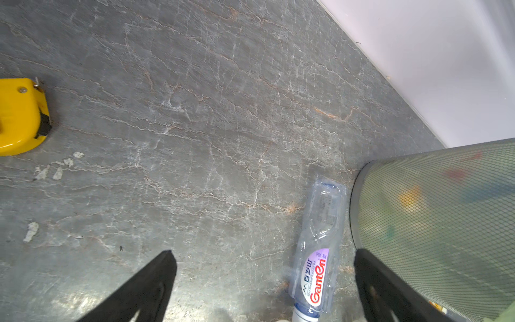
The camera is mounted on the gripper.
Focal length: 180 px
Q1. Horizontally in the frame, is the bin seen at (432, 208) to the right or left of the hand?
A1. right

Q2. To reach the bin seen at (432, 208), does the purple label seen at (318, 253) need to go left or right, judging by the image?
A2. right

